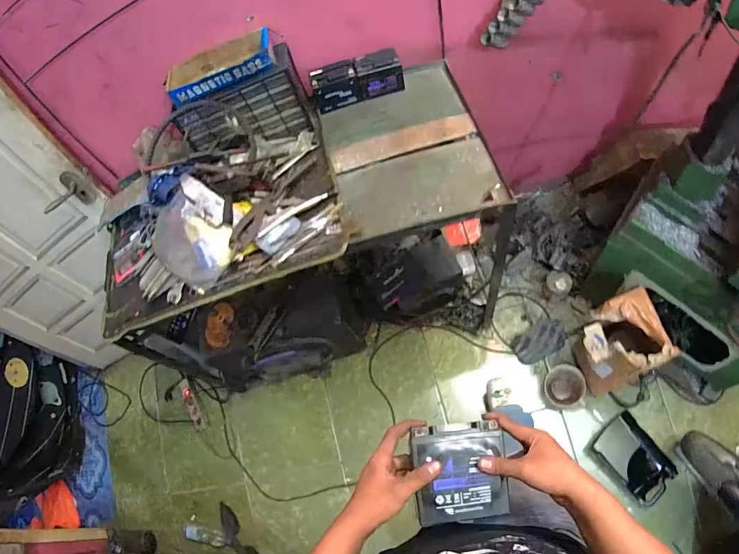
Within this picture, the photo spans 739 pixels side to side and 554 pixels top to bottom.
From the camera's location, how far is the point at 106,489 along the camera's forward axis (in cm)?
156.9

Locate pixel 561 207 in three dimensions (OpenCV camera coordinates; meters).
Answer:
(0.724, -0.280, 1.526)

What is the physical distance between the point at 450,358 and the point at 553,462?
107.8cm

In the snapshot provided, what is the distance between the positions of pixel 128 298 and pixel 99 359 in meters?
1.053

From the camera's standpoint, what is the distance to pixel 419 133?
38.30 inches

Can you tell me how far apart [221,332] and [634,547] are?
125.5 centimetres

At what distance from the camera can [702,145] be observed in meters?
0.774

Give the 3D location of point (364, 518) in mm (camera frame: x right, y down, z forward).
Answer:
(-14, 272, 437)

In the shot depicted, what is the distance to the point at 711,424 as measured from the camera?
1.190m

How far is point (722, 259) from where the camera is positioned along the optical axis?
896 mm

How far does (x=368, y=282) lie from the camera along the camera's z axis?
5.380 ft

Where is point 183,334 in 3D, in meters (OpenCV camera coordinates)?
(-0.674, 0.189, 1.443)

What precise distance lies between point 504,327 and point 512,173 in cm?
57.4

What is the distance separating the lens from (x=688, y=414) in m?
1.191

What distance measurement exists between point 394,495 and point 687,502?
1.304m

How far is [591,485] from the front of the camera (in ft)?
1.303

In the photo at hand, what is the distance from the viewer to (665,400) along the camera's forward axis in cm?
123.7
